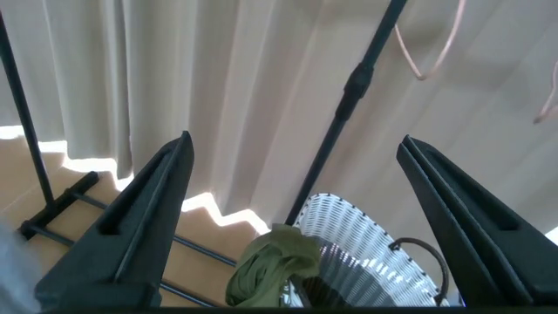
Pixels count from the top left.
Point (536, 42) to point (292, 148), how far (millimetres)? 643
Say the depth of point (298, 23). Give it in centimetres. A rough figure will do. 65
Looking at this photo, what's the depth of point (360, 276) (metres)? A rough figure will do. 0.72
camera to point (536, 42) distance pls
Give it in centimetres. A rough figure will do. 62
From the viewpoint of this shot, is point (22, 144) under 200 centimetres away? Yes
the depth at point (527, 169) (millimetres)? 794
